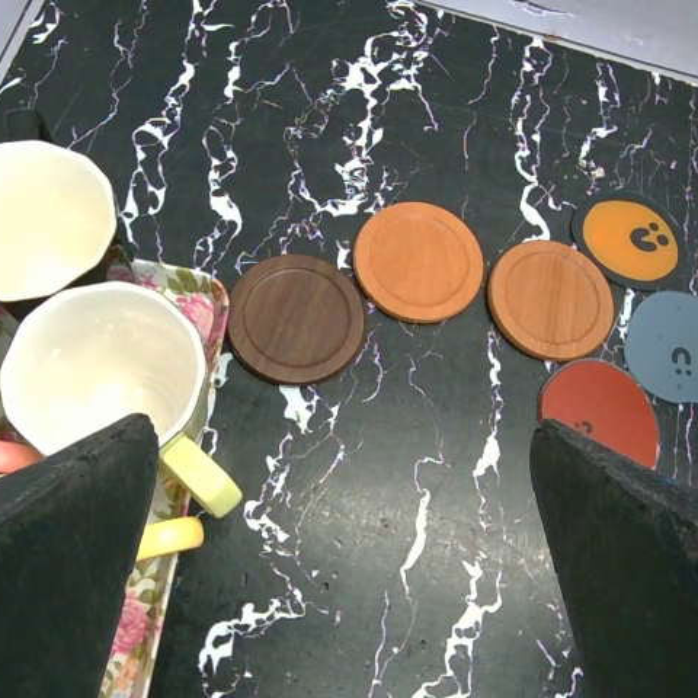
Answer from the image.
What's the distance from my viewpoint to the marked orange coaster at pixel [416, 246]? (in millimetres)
433 millimetres
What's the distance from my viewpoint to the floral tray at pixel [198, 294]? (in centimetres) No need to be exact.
40 centimetres
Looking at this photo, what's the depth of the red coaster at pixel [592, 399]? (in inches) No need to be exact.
16 inches
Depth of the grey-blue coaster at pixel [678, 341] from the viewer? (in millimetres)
444 millimetres
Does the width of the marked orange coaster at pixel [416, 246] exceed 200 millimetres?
Nope
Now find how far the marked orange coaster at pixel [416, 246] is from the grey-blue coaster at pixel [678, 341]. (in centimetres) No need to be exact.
20 centimetres
